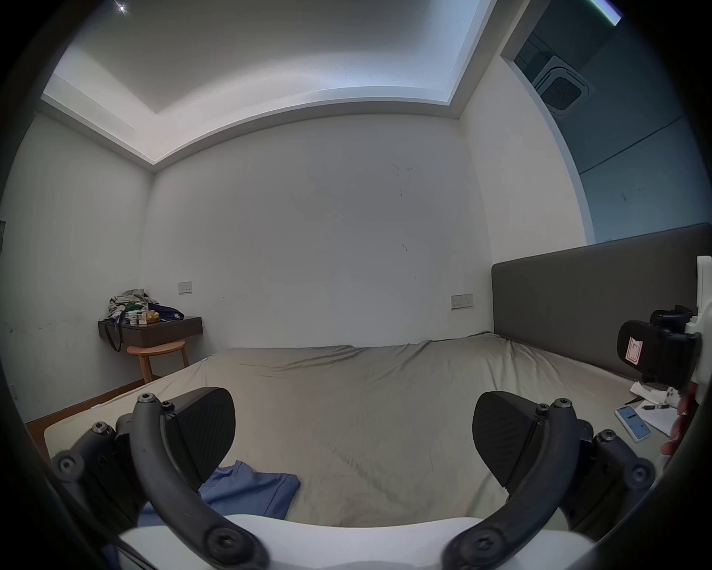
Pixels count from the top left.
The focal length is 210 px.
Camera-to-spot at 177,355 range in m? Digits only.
1.11
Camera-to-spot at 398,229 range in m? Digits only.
1.40
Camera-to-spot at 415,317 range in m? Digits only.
1.38
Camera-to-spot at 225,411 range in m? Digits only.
0.07
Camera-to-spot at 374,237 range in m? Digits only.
1.40
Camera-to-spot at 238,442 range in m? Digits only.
0.41
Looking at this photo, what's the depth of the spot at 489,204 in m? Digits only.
1.31
